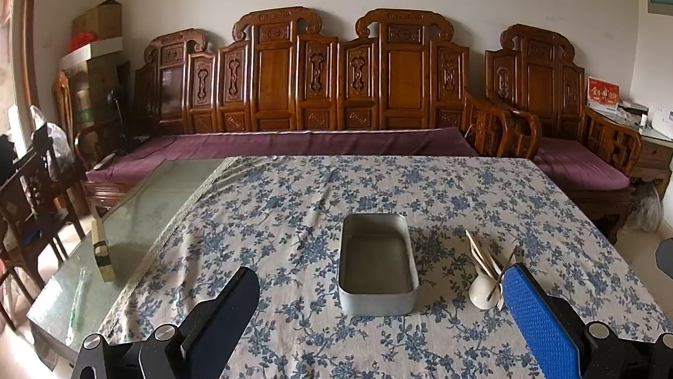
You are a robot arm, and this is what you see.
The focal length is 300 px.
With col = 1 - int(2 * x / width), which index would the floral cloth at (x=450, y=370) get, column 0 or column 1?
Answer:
column 0
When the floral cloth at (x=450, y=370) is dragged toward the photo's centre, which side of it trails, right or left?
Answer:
right
